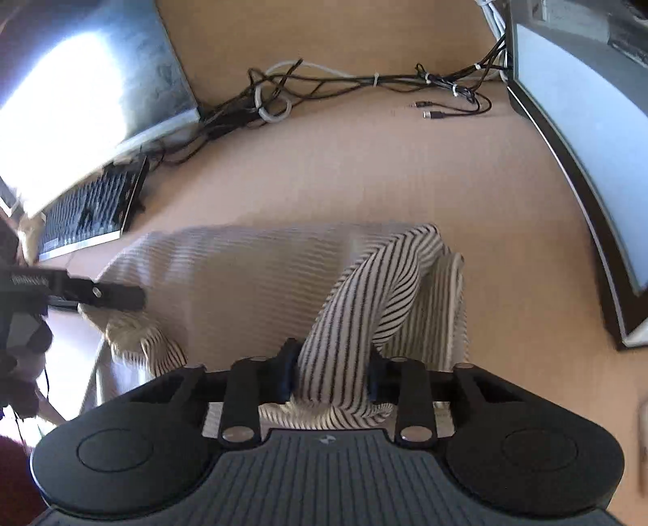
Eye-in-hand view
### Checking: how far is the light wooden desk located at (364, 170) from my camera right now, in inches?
12.0 inches.

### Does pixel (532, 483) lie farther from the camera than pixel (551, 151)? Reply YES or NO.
NO.

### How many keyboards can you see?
There is one keyboard visible, on the left.

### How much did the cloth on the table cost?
I can't tell what the cloth cost from a photo.

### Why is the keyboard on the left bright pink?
The keyboard on the left is actually black, not bright pink.

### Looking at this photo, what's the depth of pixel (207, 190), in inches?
14.6 inches.

